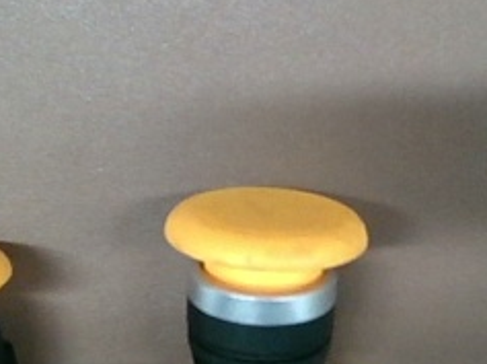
Q: The yellow button at (266, 239) — how long is it? (Unit: cm) Format: JSON
A: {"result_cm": 3.8}
